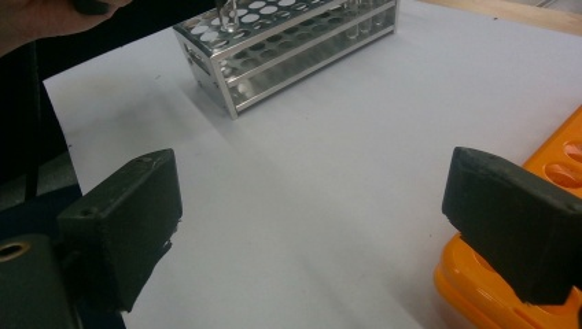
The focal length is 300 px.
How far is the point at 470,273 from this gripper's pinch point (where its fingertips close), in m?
0.087

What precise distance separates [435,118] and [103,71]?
0.453 m

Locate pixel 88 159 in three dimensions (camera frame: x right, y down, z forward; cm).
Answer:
(-21.1, -0.5, 30.9)

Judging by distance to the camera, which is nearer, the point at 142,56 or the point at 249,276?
the point at 249,276

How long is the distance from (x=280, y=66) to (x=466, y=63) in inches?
7.83

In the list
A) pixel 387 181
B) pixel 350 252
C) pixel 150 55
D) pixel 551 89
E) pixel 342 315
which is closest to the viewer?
pixel 342 315

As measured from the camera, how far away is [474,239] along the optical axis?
0.082 m

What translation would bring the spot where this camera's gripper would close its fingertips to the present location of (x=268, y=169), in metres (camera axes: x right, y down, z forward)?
(-0.028, -0.002, 0.149)

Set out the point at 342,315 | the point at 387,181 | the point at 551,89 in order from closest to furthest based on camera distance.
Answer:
the point at 342,315 < the point at 387,181 < the point at 551,89

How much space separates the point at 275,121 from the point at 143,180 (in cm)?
23.5

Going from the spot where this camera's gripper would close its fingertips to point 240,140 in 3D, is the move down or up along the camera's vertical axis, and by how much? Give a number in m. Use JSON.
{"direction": "up", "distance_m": 0.030}

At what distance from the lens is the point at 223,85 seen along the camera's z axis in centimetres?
28.5

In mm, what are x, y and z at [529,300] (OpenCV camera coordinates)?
(55, 31, 68)

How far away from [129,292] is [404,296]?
15.9 centimetres

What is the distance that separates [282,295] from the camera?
18.8 cm

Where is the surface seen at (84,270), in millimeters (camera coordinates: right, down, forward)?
(-44, 23, 63)

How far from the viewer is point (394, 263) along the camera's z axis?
19.0 centimetres

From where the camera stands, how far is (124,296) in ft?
0.213

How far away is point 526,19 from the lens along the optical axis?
1.303 feet

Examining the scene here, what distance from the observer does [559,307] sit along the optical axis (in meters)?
0.121

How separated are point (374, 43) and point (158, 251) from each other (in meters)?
0.370

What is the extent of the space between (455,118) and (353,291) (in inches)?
7.18

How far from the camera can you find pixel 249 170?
0.264m

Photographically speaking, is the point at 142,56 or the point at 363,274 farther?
the point at 142,56

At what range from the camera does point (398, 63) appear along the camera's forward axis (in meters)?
0.336

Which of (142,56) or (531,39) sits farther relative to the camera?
(142,56)

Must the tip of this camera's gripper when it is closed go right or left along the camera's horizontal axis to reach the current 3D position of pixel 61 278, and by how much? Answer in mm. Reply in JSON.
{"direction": "left", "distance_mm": 50}
